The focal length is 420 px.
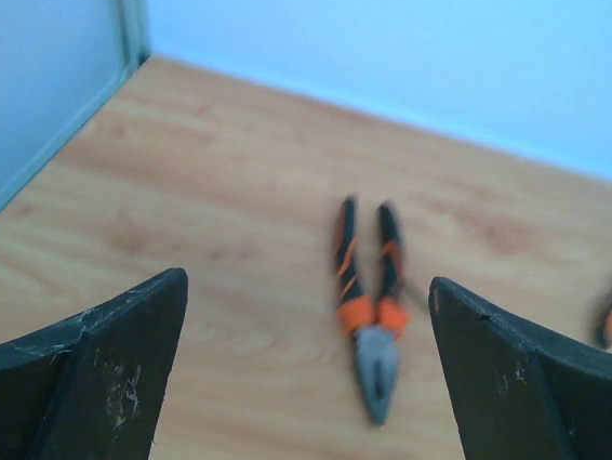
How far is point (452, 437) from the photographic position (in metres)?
0.286

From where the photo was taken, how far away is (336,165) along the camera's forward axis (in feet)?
1.480

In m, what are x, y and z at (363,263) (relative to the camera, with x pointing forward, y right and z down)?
(0.370, 0.051, 0.029)

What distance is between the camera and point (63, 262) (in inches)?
12.73

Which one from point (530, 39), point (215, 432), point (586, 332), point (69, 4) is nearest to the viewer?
point (215, 432)

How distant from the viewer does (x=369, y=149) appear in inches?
18.80

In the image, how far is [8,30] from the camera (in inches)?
13.95

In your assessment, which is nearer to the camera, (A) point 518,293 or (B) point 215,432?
(B) point 215,432

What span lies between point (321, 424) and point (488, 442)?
19.7cm

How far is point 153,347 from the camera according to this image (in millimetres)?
120

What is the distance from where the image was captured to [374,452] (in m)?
0.272

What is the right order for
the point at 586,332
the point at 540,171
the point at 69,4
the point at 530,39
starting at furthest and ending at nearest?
the point at 540,171, the point at 530,39, the point at 69,4, the point at 586,332

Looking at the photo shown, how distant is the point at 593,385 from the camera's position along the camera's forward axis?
0.063 metres

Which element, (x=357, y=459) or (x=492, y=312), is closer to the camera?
(x=492, y=312)

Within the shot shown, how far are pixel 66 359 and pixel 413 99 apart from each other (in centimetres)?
51.9

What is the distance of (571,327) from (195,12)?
525 mm

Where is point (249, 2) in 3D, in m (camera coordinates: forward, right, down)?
(0.486, -0.066, -0.263)

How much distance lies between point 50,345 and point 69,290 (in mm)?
260

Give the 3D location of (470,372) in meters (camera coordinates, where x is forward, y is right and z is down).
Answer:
(0.110, 0.043, 0.038)

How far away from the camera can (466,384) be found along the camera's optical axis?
0.373 ft

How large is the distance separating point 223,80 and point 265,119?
8.8 centimetres

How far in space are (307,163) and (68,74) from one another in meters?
0.268

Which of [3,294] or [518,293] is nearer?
[3,294]
